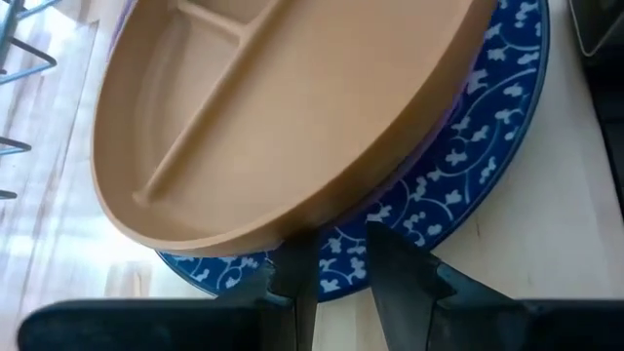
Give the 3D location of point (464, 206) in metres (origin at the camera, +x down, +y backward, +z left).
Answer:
(0.009, -0.101, -0.048)

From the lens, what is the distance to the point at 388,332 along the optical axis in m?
0.082

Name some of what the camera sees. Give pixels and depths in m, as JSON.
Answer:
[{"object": "blue patterned plate", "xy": [468, 127], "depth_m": 0.110}]

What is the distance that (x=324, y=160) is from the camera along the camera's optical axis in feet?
0.353

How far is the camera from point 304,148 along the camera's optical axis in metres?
0.114

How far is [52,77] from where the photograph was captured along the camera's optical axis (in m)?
0.326

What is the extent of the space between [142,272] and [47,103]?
0.240 meters

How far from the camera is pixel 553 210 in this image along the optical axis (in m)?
0.119

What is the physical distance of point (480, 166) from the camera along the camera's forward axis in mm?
102

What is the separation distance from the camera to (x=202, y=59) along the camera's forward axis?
160mm

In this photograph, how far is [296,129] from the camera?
11.8 centimetres

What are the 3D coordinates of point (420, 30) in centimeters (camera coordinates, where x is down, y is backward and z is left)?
(-4.7, -9.9, -3.3)

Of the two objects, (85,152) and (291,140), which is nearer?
(291,140)

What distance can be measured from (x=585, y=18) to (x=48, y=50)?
46.4 centimetres

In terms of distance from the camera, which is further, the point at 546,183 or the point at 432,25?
the point at 546,183

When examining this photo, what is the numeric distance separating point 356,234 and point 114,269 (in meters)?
0.183

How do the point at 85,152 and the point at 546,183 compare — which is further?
the point at 85,152

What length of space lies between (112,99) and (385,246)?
0.506ft
